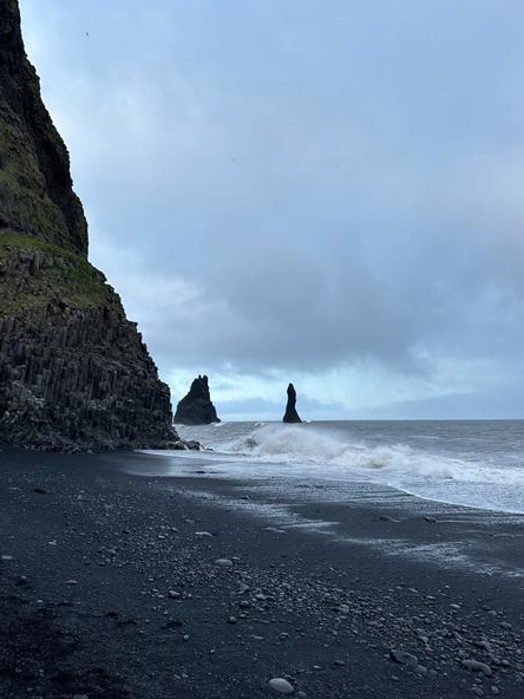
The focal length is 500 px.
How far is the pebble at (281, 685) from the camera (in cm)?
507.4
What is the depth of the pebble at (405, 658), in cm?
586.7
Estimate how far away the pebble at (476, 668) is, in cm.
574.6
